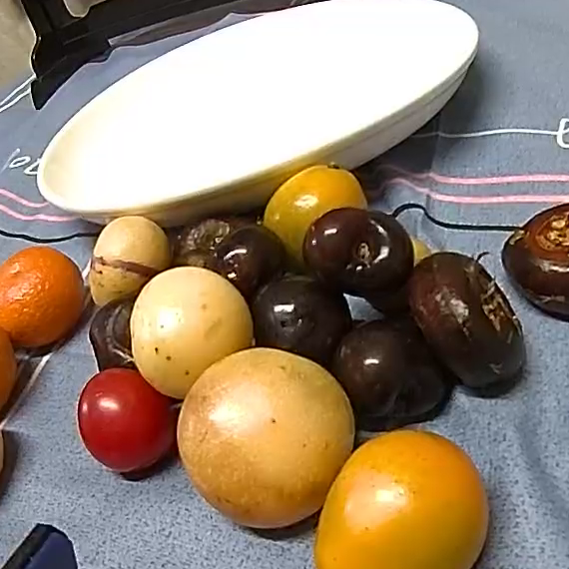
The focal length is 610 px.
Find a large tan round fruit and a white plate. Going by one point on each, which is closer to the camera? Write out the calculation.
Large tan round fruit: pixel (269, 423), depth: about 14.5 cm
White plate: pixel (196, 135), depth: about 34.3 cm
Comparison: 14.5 < 34.3
Answer: large tan round fruit
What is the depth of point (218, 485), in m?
0.14
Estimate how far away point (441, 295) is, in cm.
16.0
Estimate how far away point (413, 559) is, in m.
0.12
